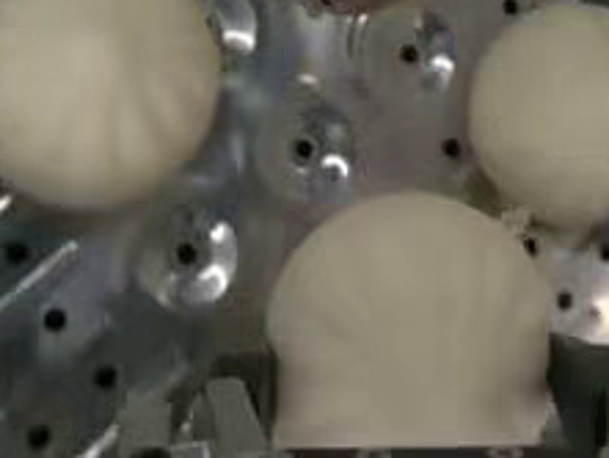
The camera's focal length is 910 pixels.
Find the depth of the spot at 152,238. 29.0 centimeters.
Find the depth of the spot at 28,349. 27.9 centimeters.
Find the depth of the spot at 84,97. 24.6 centimeters.
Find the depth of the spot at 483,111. 29.1 centimeters.
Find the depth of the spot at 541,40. 28.2 centimeters.
